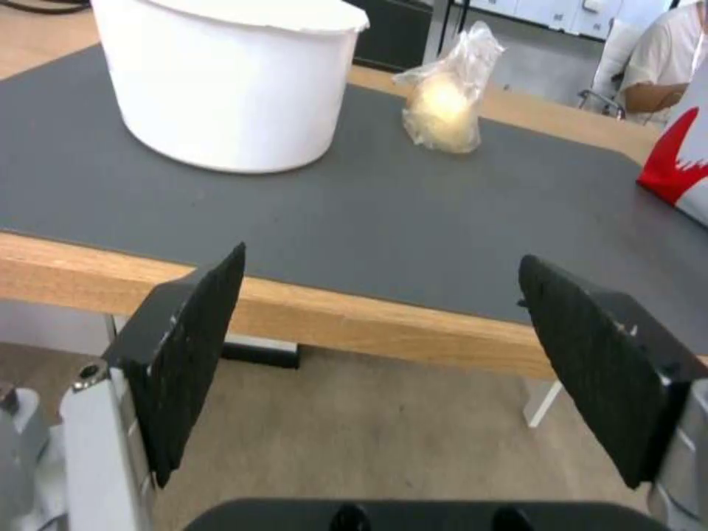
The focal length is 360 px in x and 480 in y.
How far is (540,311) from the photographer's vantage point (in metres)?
0.116

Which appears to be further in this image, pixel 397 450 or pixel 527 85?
pixel 527 85

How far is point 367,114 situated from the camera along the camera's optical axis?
1.500 feet

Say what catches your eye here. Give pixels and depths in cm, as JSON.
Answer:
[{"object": "knotted bag", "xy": [442, 103], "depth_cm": 39.1}, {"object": "bowl", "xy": [229, 80], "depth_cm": 24.2}]

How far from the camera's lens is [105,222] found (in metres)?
0.218

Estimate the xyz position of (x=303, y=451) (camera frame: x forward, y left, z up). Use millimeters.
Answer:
(984, 138, -381)

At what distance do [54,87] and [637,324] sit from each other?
438mm

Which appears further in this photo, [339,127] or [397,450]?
[397,450]

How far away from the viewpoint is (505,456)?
1.094 m

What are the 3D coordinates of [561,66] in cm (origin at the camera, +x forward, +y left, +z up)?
(291.1, -170.2, 123.5)

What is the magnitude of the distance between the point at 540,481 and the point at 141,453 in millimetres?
1247

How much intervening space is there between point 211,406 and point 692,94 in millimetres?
1104

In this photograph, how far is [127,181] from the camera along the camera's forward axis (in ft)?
0.821

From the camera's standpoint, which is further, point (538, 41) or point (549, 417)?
point (538, 41)

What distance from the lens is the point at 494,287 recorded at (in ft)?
0.853

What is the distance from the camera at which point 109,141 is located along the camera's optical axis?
0.921ft

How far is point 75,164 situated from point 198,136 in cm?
8.6

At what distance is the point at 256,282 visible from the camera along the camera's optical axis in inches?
8.46
